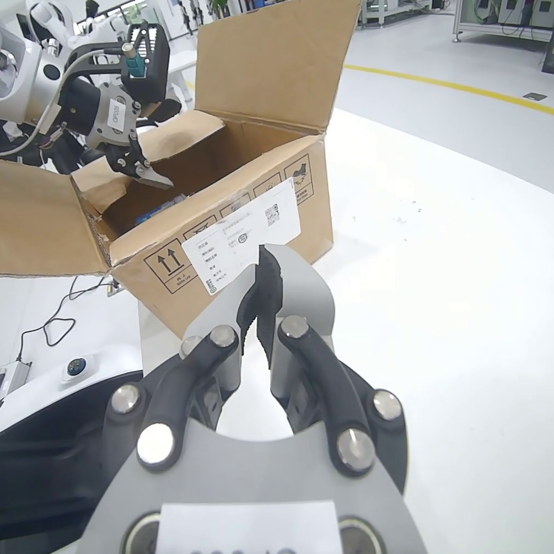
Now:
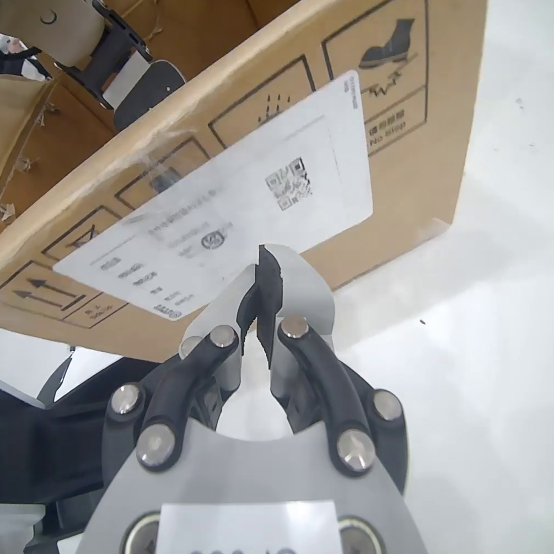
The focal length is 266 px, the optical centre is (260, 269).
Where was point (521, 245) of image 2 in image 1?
[345, 286]
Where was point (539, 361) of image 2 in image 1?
[348, 339]
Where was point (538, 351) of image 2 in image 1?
[348, 335]
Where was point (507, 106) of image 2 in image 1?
[351, 218]
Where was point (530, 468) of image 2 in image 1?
hidden
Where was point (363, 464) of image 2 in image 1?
on the gripper
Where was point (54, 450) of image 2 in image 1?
out of view
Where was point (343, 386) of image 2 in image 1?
on the gripper
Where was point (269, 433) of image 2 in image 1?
hidden
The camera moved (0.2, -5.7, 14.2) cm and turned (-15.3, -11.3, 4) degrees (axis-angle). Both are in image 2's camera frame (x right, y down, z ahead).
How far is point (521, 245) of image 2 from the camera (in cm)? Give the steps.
In image 1: (345, 286)
Lens distortion: too large to triangulate
Depth by eye: about 15.6 cm
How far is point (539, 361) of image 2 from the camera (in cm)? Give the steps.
In image 1: (348, 339)
Lens distortion: too large to triangulate
Depth by eye: about 13.1 cm
